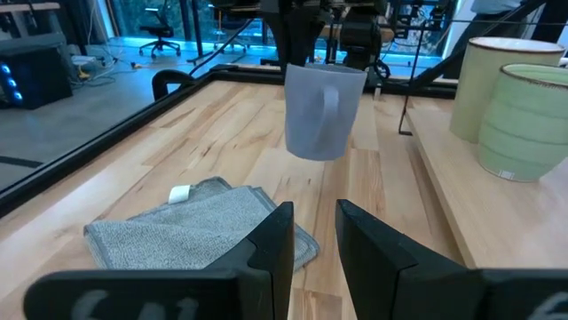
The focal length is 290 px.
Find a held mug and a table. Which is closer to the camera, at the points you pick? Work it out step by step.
Held mug: pixel (311, 116), depth ≈ 29.8 cm
Table: pixel (240, 142), depth ≈ 46.5 cm
Depths: 29.8 < 46.5
Answer: held mug
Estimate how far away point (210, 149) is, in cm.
44.2
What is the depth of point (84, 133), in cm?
235.1
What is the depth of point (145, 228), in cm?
26.2
